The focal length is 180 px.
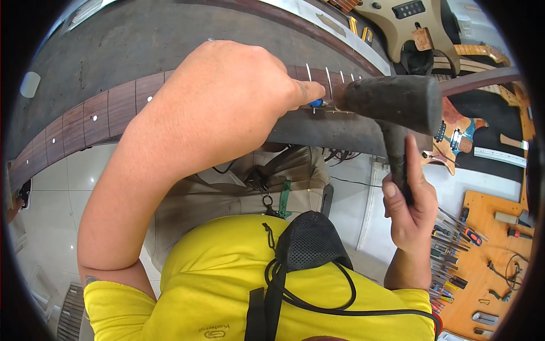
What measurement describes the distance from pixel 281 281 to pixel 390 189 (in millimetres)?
168

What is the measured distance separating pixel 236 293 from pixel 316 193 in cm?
40.4

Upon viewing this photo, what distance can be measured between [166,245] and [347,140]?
1.399ft

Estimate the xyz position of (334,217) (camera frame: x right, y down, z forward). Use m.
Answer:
(0.386, 0.240, 1.041)

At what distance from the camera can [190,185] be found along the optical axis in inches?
14.39

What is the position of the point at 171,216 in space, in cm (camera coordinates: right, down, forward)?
(-21.5, 7.9, 31.8)

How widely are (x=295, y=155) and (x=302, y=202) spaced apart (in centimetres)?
16.0

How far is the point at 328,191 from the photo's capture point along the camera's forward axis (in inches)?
39.48

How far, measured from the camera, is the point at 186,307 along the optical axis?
0.476ft

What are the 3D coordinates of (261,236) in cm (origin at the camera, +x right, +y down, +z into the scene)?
(-2.0, 10.2, 30.0)

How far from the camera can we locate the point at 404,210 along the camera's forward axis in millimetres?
160

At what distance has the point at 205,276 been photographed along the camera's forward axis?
0.666 ft

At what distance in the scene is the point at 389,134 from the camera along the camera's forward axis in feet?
0.411

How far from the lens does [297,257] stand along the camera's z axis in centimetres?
22.5

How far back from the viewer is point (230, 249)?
26.6 centimetres

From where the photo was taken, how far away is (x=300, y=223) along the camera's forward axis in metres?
0.282
